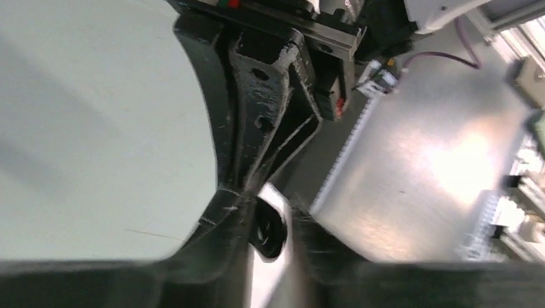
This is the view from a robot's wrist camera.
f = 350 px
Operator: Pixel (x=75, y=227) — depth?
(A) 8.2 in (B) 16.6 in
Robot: B
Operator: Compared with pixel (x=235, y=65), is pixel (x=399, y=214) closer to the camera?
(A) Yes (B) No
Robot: B
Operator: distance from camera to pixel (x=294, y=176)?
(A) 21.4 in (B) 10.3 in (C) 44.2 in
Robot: A
